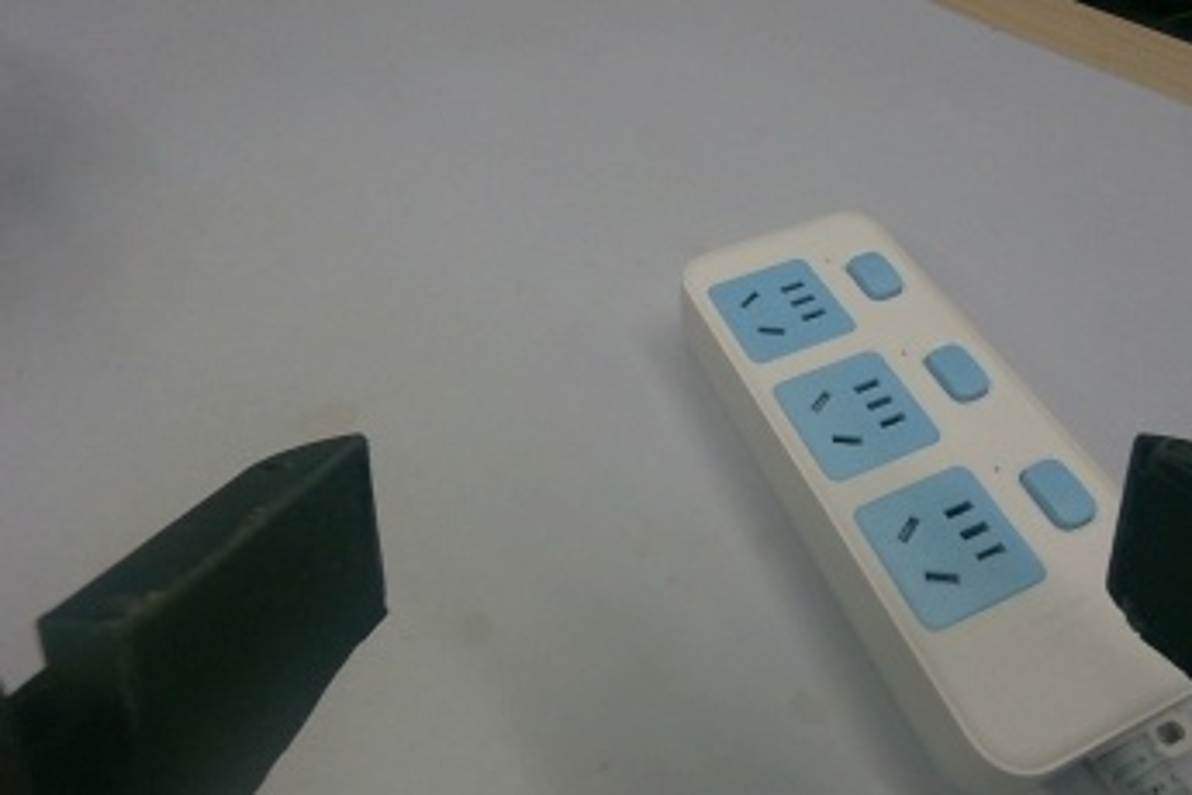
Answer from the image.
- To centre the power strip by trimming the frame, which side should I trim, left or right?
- left
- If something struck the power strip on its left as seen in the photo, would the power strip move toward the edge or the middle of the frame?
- the edge
